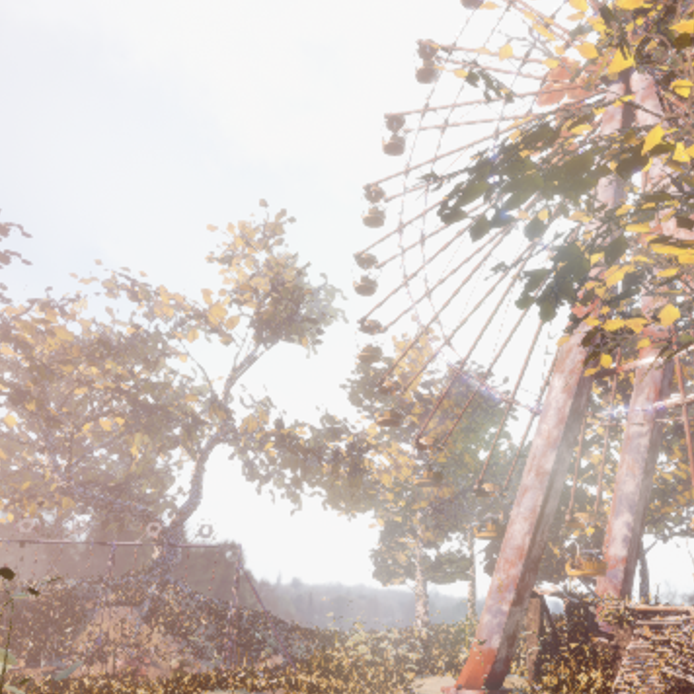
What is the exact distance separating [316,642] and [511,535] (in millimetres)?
24507

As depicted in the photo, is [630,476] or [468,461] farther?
[468,461]

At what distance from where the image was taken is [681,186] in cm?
1124

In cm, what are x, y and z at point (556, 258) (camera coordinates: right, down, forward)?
(367, -147, 1069)

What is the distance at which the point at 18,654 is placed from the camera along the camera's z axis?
99.6 ft

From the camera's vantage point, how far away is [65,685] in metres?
24.2

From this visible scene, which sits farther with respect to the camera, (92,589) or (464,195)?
(92,589)

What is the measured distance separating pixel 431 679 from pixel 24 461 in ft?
171

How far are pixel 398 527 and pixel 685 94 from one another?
58488mm

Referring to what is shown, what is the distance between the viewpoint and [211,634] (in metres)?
38.0

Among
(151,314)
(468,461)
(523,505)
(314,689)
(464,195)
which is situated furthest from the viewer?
(468,461)

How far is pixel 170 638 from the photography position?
35.1 metres

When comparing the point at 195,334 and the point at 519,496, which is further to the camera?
the point at 195,334

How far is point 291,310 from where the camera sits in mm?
50644

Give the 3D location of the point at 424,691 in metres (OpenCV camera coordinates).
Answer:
(3.06, 13.59, 22.97)

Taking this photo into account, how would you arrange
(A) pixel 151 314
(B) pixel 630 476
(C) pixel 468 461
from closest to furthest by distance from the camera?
(B) pixel 630 476 → (A) pixel 151 314 → (C) pixel 468 461

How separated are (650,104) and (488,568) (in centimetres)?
4505

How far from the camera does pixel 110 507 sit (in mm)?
43152

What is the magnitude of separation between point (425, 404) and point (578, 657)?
52.0 metres

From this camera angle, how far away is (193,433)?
142 ft

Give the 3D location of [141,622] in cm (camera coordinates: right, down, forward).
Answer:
(-1167, 1607, 3567)

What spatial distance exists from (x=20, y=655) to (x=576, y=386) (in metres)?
28.9

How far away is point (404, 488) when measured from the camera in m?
71.4
